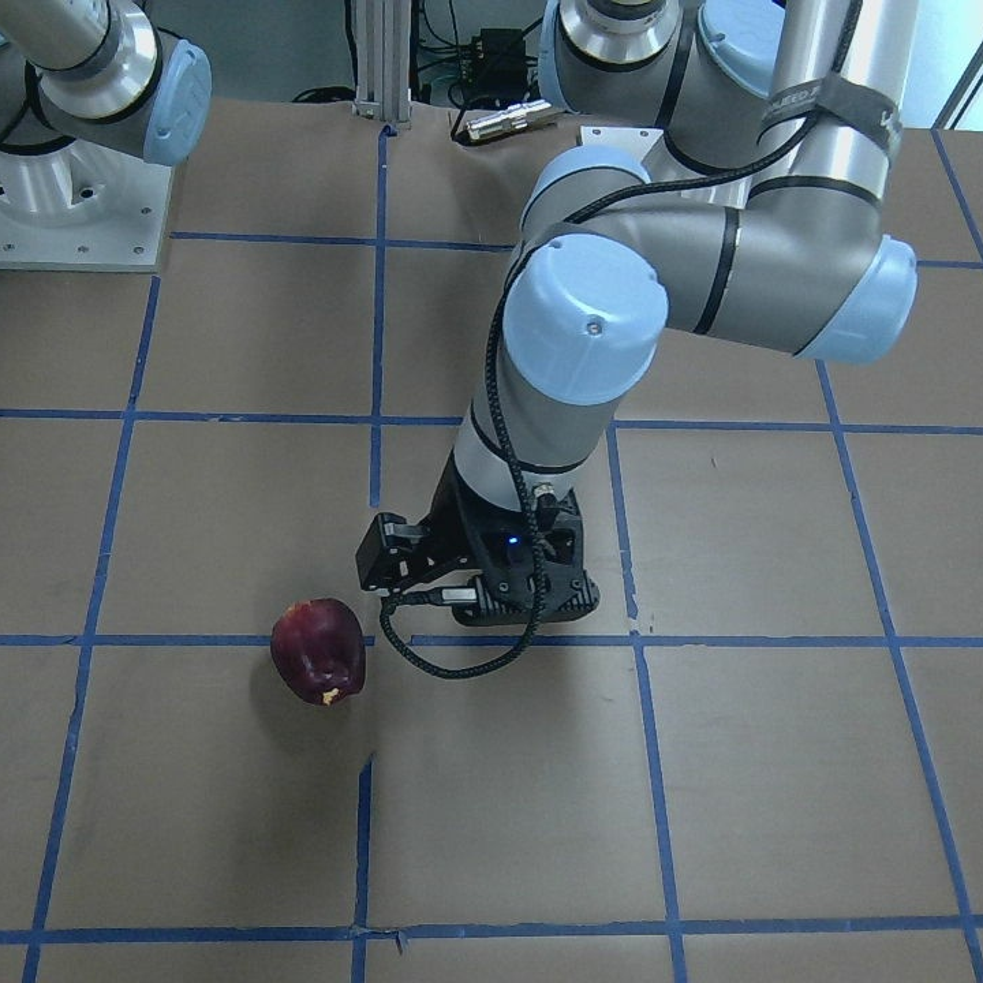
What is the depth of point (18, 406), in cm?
95.7
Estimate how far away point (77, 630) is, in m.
0.845
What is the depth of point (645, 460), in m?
0.960
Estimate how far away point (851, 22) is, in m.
0.530
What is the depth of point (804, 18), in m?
0.553
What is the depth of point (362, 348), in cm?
101.4
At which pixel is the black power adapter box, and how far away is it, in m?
(497, 63), 2.242 m
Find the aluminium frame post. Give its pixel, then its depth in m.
(382, 77), 1.145 m
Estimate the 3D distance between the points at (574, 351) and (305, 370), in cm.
58.6
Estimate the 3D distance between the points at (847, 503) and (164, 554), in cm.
66.7
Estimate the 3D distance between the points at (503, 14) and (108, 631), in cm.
206.4
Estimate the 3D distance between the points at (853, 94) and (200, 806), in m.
0.683
